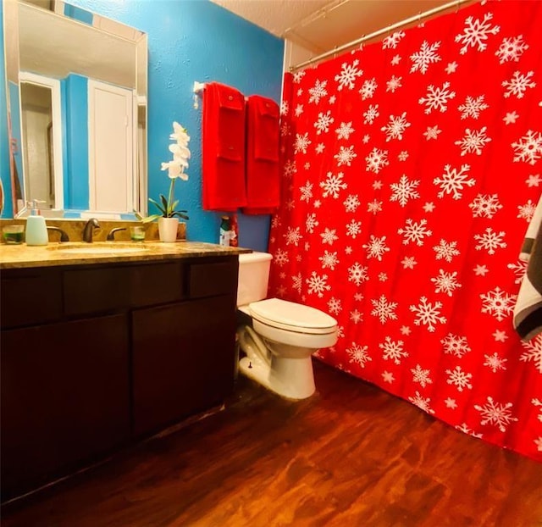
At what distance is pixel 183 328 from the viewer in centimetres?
127

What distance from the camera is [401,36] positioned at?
151 centimetres

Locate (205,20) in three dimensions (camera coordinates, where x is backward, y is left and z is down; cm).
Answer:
(-173, 35, -131)

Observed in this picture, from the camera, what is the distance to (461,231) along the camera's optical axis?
1.39 meters

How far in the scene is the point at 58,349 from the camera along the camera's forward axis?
0.97 meters

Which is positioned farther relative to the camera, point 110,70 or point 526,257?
point 110,70

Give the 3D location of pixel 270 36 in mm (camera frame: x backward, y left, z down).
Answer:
(-2006, 3, -1426)

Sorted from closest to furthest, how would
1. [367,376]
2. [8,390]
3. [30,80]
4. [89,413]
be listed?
[8,390] → [89,413] → [30,80] → [367,376]

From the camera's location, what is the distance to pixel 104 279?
1.04 m

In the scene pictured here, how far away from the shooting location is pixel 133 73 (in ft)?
5.05

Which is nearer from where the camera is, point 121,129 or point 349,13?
point 121,129

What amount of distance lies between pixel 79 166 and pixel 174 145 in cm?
44

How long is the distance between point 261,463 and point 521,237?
1328mm

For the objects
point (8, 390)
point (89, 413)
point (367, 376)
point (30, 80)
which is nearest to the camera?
point (8, 390)

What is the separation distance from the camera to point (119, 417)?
115 cm

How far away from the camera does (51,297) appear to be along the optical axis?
940 millimetres

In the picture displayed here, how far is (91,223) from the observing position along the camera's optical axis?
1.41 m

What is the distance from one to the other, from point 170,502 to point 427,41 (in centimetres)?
209

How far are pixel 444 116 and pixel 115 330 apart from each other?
1599mm

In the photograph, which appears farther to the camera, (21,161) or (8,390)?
(21,161)

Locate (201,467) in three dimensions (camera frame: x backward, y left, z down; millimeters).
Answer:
(-1189, 257, 757)

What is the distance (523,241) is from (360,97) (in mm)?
1067

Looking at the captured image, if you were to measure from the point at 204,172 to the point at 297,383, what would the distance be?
1254 millimetres
